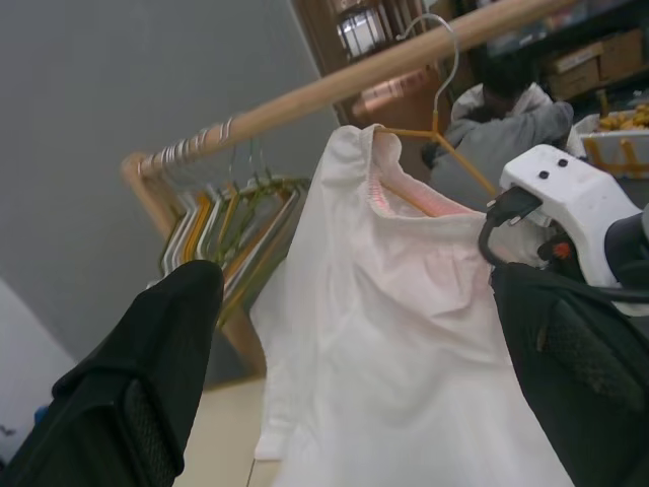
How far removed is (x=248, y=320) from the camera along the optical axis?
59.6cm

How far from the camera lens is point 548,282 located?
78 millimetres

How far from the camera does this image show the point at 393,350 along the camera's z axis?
36.9 cm

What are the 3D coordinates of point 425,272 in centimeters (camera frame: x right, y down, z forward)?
(8.7, 2.3, 34.3)

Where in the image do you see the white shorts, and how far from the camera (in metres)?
(375, 304), 0.381 metres

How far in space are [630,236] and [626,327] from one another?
18.2 centimetres

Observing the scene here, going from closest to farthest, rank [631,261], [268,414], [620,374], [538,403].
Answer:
[620,374], [538,403], [631,261], [268,414]

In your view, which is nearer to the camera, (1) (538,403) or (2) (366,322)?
(1) (538,403)

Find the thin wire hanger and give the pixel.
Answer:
[460, 158]

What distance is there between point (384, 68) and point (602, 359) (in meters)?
0.322

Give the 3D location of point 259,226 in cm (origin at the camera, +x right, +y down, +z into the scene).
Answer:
(-7.4, -2.2, 45.9)

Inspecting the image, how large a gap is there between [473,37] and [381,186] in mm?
146

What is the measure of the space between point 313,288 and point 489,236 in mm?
227

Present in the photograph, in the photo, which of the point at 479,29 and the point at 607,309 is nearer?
the point at 607,309

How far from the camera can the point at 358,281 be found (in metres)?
0.398

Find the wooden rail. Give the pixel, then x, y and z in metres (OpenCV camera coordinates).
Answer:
(336, 87), at (0.011, -0.141, 0.354)

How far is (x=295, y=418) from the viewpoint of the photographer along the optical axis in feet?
1.449

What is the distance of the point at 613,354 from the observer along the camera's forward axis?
62 millimetres

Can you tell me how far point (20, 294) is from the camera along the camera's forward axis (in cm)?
75.4

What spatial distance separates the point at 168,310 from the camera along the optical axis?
0.241 ft
